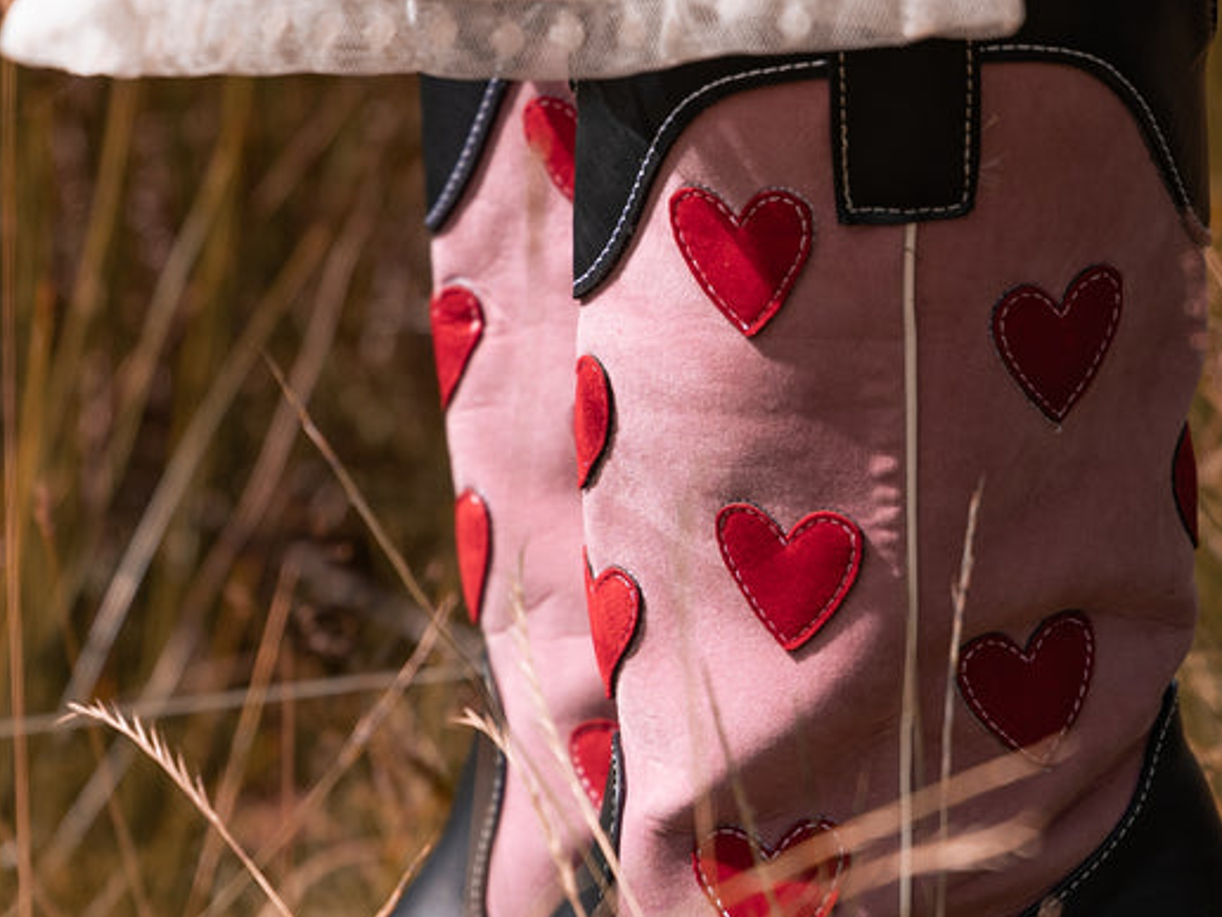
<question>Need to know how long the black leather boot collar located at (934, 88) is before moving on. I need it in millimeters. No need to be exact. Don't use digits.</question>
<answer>one hundred forty-one millimetres</answer>
